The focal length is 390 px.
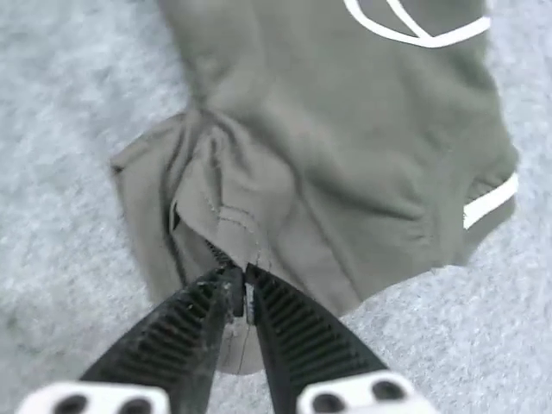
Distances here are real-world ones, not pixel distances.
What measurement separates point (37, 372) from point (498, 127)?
0.860 feet

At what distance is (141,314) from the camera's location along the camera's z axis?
0.186 metres

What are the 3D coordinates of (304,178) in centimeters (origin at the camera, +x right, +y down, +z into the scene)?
(1.6, -1.1, 18.5)

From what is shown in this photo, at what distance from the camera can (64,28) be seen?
0.141 meters

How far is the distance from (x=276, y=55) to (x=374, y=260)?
0.374 ft

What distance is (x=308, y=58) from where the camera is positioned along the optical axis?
6.96 inches

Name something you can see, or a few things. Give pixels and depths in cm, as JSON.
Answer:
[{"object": "olive shirt", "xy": [345, 130], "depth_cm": 18.9}]

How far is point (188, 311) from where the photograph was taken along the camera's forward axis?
0.100 m

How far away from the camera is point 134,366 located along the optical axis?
8.1cm

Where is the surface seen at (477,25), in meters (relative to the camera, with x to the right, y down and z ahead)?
(0.106, -0.090, 0.201)

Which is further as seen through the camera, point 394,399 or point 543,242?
point 543,242

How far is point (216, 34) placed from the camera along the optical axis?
0.518 feet

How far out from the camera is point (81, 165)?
156 mm

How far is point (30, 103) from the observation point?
0.471ft

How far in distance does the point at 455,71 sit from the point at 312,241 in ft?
0.379

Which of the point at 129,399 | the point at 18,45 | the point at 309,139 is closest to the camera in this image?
the point at 129,399

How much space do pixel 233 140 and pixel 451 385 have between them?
0.284 m

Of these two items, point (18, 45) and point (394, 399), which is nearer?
point (394, 399)
